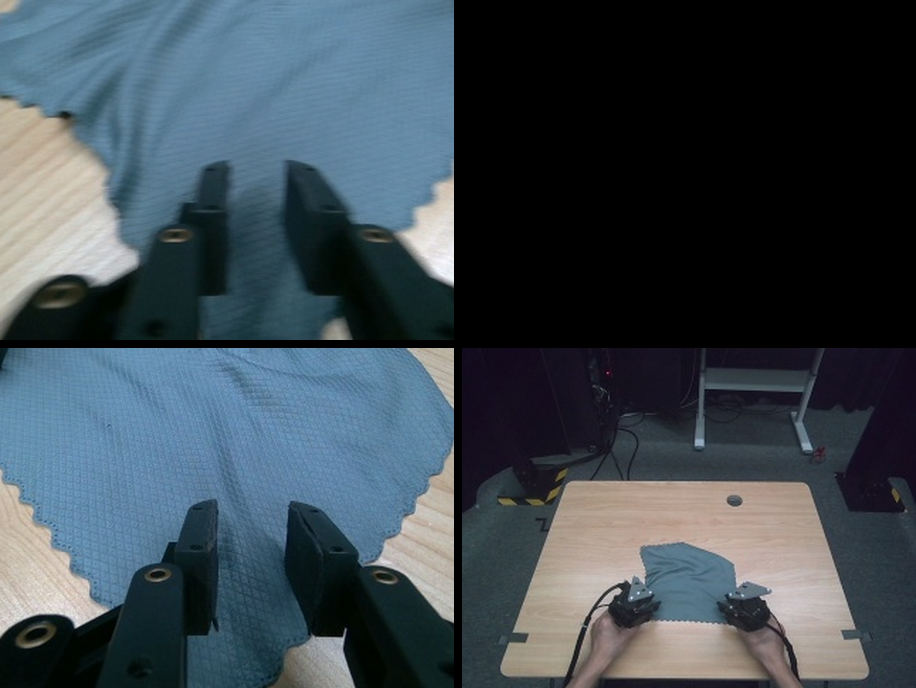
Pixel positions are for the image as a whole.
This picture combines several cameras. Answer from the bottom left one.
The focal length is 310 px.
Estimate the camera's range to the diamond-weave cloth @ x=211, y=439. 14 centimeters
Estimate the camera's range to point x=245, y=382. 16 centimeters
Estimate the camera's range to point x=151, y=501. 11 centimeters
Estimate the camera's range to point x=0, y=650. 5 centimeters
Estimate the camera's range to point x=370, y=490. 13 centimeters
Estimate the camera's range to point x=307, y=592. 8 centimeters
